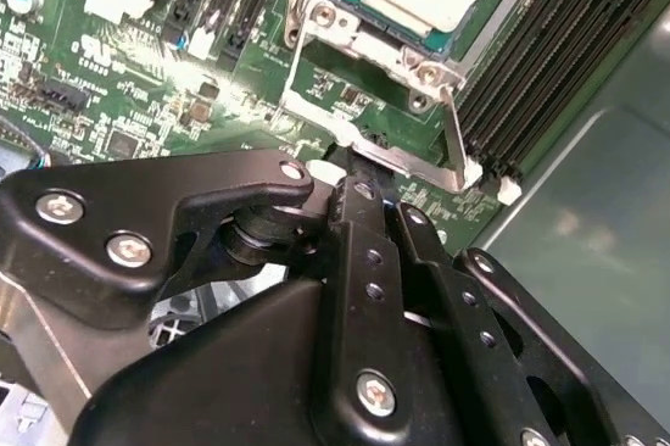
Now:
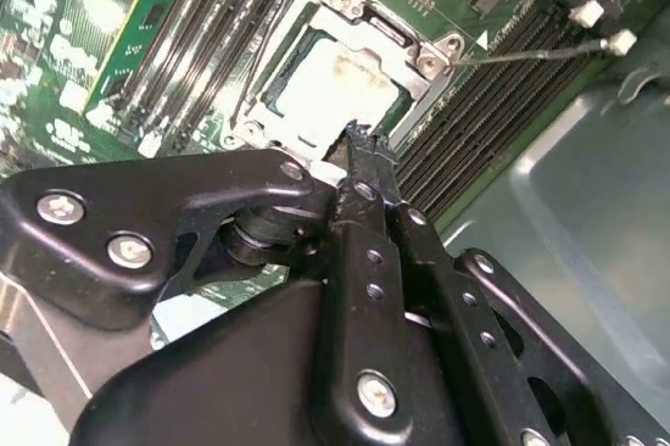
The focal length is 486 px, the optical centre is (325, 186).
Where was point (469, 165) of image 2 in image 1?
[596, 37]
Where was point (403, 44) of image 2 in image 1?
out of view
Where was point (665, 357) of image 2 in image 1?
out of view
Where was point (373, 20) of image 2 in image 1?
out of view
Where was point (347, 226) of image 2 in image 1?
on the gripper
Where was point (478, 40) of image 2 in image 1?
out of view
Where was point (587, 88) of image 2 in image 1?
out of view
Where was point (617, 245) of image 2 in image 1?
out of view
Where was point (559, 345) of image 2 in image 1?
on the gripper
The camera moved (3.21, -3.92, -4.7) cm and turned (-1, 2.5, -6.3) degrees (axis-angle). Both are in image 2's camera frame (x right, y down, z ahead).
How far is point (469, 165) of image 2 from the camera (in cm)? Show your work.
Same point in image 1: (596, 37)
Lens distortion: small
With the camera's turn undone = (596, 37) rotated by (1, -2.5, 6.3) degrees = (585, 60)
Parallax in x = 585 - 469 = 116 px
Pixels from centre = 585 - 325 = 260 px
Depth = (focal length * move right - pixels from centre * move ahead) / parallax = (486 * 3.21 - 260 * (-4.7)) / 116 = (1560.06 - (-1222)) / 116 = 2782.06 / 116 = 24.0 cm
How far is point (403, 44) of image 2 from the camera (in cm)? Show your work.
Same point in image 1: out of view, so can't triangulate
Estimated depth: about 20.3 cm
